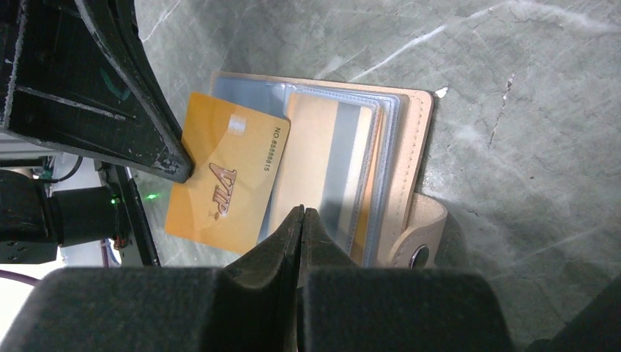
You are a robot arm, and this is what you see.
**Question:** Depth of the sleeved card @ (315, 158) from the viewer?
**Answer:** 15.6 centimeters

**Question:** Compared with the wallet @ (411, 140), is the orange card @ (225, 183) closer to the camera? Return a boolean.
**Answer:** False

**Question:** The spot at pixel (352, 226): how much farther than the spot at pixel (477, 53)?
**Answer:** 3.3 centimeters

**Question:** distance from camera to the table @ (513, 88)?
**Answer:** 10.6 centimeters

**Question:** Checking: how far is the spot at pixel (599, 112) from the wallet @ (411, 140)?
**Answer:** 5.7 centimeters

